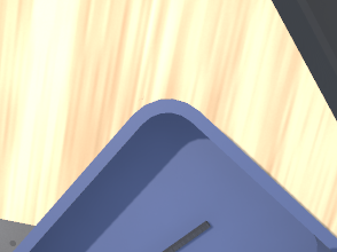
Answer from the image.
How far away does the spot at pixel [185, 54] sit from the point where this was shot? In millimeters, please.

Looks like 156 millimeters.

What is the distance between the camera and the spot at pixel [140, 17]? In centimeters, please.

Somewhere near 15.5 centimeters.

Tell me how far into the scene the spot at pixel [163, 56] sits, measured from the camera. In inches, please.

The depth is 6.2 inches.

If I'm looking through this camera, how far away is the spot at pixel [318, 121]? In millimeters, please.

Around 159 millimeters.

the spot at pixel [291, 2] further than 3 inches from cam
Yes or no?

yes

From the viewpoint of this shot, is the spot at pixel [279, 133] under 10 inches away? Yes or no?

yes

